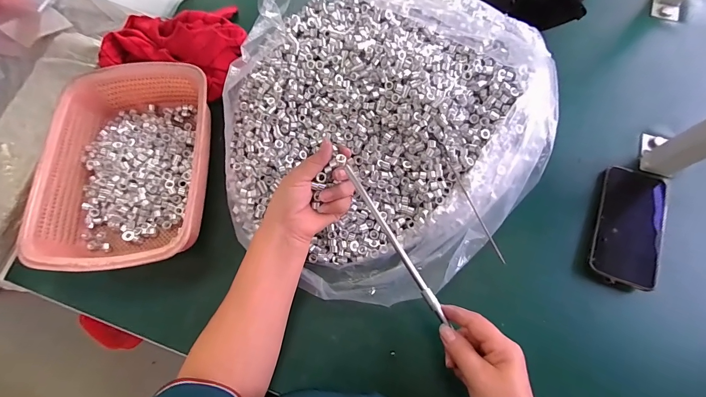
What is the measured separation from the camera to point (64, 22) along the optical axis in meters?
0.622

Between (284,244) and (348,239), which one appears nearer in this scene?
(284,244)

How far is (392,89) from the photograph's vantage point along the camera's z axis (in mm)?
475

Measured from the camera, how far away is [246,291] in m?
0.379

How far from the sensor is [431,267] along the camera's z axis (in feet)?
1.428

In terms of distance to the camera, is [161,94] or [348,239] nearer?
[348,239]

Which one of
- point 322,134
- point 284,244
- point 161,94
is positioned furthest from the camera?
point 161,94

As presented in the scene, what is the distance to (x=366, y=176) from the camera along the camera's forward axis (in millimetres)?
463

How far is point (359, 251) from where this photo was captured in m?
0.449

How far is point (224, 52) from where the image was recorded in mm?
544

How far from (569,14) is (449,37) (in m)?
0.186

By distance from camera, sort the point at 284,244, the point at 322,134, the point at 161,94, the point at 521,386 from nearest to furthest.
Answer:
the point at 521,386 < the point at 284,244 < the point at 322,134 < the point at 161,94

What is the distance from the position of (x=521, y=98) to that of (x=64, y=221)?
640mm

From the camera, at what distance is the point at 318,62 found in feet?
1.592

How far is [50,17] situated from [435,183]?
0.761m

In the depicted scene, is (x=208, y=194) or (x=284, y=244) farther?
(x=208, y=194)

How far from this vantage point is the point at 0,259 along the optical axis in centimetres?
46.4

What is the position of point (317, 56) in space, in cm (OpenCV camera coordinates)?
(-5.1, -20.7, 48.8)

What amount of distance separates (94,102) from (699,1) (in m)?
0.988

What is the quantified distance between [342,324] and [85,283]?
367 mm

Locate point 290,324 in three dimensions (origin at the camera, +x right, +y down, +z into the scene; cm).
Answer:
(-7.9, 15.9, 42.3)

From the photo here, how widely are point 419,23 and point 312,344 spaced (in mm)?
486

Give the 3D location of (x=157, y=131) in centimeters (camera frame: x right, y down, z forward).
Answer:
(-29.7, -10.2, 51.0)
